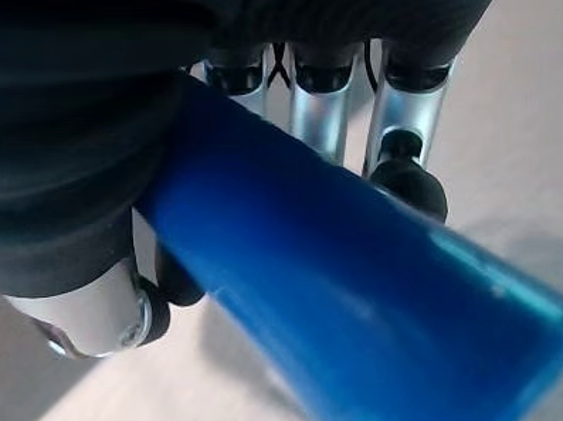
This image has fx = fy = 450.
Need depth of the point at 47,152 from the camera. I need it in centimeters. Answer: 6.2 centimeters.
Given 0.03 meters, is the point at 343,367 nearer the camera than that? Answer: No.
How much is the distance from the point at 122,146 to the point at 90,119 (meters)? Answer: 0.007 meters.
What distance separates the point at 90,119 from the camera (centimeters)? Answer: 6.5 centimeters.
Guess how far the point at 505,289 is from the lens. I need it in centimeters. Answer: 7.0 centimeters.
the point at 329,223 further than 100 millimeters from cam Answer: No.
